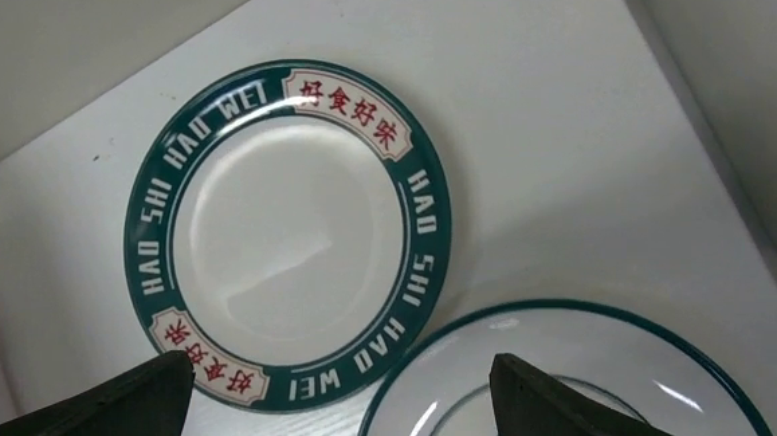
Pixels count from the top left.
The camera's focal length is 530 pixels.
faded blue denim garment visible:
no
